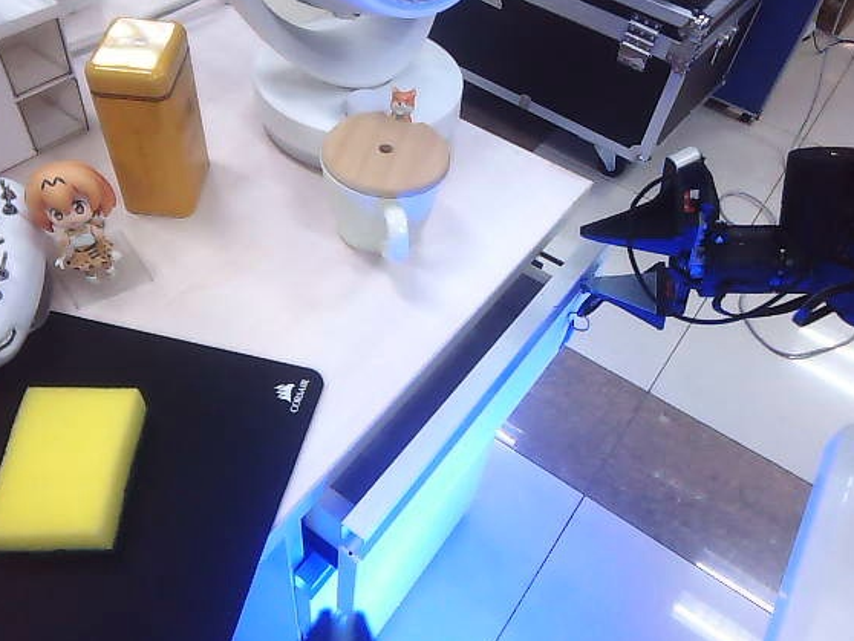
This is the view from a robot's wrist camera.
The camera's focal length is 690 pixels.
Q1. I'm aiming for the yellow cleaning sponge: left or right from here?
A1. left

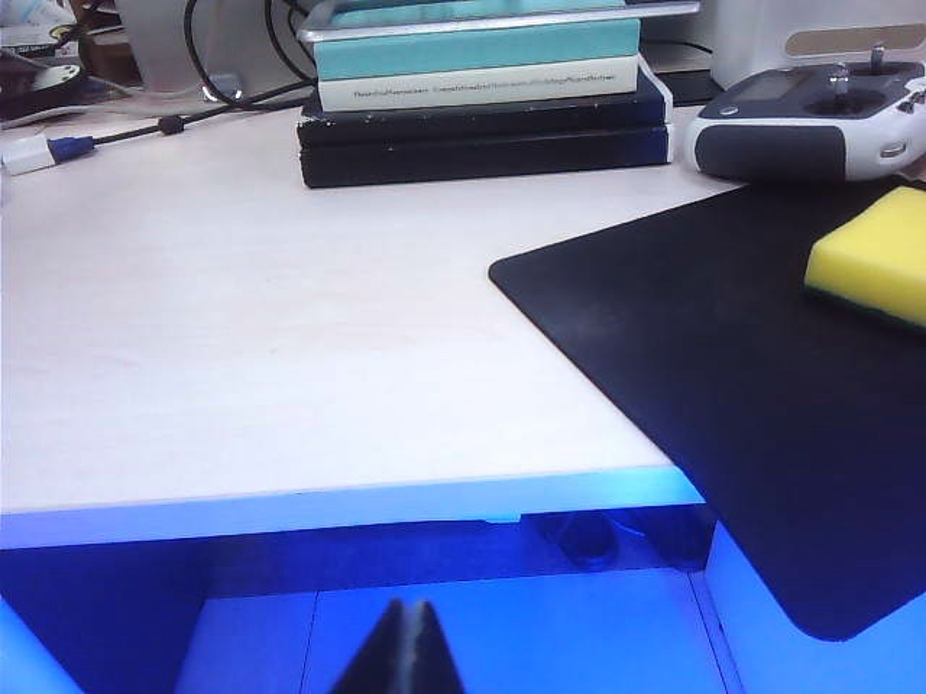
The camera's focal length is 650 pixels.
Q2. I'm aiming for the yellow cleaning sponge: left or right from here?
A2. right

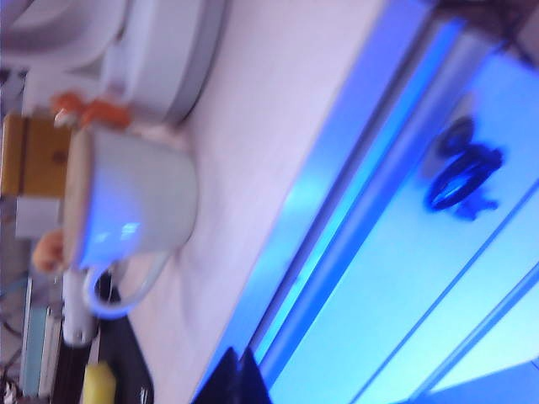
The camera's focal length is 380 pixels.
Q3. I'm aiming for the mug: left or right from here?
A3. left

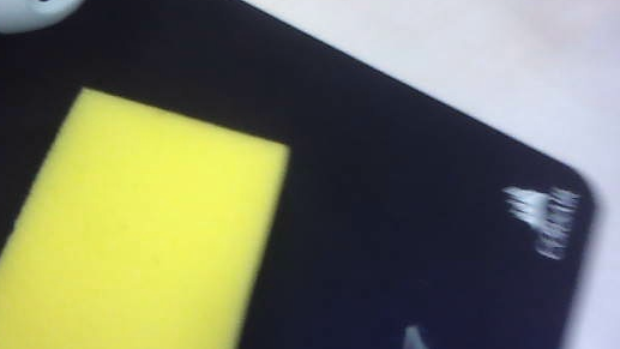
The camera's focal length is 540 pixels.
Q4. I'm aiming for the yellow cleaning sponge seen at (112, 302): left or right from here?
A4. left

